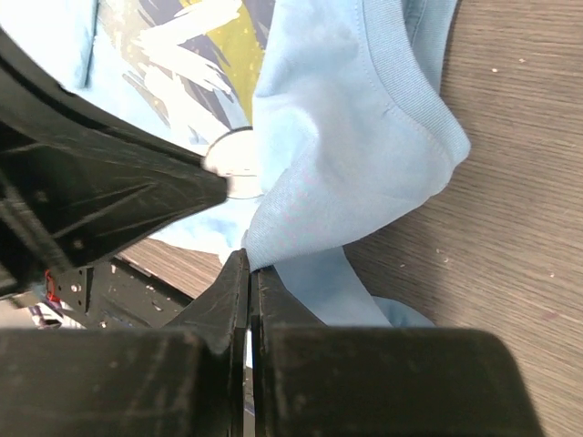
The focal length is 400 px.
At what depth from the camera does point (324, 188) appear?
14.3cm

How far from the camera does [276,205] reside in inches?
5.36

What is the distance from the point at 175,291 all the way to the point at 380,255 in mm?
203

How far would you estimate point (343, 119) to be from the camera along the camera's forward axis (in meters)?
0.17

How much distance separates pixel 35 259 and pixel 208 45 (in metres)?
0.20

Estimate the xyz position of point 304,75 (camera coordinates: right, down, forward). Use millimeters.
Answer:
(5, -63, 174)

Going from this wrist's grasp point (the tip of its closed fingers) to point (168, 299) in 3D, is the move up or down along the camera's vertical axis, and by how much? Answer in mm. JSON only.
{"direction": "down", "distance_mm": 60}

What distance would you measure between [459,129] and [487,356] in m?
0.17

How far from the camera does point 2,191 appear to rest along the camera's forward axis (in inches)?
5.15

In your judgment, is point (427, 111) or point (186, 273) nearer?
point (427, 111)

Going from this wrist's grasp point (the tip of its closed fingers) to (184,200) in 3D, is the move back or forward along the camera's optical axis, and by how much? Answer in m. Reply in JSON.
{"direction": "forward", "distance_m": 0.033}

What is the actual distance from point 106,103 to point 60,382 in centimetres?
38.0

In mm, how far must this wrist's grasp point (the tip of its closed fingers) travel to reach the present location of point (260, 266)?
23

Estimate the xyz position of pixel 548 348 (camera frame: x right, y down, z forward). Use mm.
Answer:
(139, 71, 224)

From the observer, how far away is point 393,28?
7.34 inches

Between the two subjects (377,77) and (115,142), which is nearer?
(115,142)

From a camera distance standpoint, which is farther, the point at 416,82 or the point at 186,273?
the point at 186,273

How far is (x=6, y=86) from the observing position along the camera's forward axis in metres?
0.12

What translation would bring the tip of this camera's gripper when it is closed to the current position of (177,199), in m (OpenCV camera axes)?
(-0.038, -0.026, 0.031)

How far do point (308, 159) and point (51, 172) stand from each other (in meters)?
0.10

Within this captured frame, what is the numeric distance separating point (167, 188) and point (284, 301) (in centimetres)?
10.0

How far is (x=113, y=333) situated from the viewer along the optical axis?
0.109ft

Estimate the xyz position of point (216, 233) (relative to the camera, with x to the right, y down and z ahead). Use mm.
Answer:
(-59, 12, 306)

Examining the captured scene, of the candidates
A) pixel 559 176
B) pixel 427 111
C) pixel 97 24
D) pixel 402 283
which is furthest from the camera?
pixel 97 24

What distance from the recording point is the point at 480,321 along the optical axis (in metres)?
0.24

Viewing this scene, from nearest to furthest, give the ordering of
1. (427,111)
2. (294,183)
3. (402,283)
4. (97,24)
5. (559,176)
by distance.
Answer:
(294,183) < (427,111) < (559,176) < (402,283) < (97,24)

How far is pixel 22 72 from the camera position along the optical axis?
0.14m
